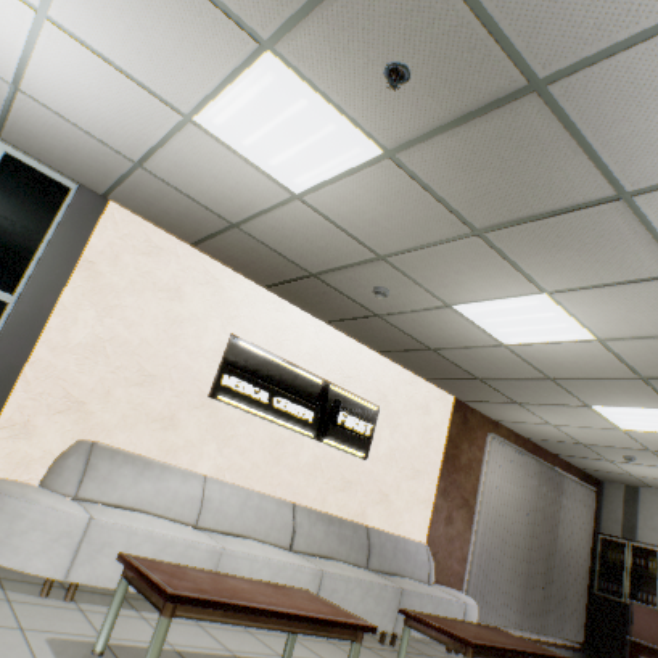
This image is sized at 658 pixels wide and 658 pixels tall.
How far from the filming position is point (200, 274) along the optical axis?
563cm

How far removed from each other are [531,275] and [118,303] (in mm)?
3826

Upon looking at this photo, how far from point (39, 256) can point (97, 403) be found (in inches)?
57.6

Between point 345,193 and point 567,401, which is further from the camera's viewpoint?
point 567,401

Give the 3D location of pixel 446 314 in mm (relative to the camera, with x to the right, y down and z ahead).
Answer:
(1209, -162, 5363)

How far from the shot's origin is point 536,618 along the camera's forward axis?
9.03 meters

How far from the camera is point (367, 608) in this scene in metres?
5.61

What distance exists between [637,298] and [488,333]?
65.9 inches

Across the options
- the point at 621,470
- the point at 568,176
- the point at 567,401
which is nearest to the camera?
the point at 568,176

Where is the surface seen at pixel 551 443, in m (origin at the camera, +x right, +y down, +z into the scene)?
(3.90, 1.98, 9.29)

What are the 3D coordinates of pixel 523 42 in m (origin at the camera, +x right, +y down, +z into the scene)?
(0.88, -1.31, 2.30)

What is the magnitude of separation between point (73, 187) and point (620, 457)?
9074 mm

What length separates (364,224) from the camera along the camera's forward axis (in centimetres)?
415

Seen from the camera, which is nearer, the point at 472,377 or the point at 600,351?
the point at 600,351

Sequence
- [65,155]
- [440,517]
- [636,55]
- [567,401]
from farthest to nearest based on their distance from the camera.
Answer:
[440,517], [567,401], [65,155], [636,55]

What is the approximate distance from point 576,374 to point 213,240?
428cm

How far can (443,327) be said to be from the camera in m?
5.71

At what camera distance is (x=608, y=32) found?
216 centimetres

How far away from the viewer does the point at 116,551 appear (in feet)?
13.2

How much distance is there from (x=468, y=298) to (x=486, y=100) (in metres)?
2.44

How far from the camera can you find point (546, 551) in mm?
9353

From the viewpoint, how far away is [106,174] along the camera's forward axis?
454 centimetres

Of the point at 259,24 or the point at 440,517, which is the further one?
the point at 440,517
